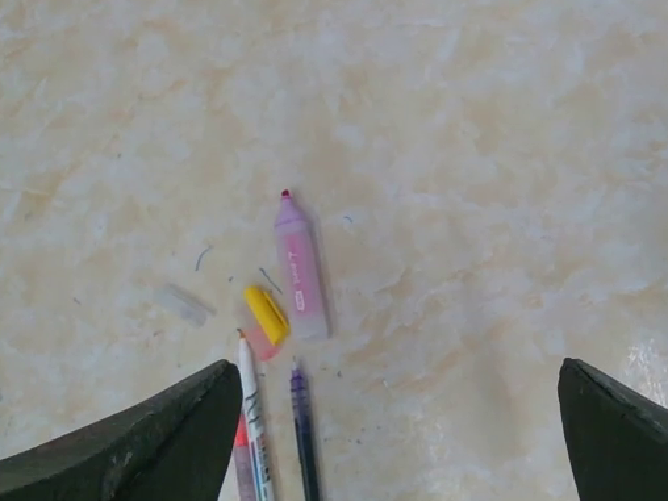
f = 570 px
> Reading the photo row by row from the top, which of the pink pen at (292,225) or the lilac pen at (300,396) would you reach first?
the pink pen
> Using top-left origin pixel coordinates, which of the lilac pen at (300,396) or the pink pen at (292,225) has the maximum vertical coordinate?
the lilac pen
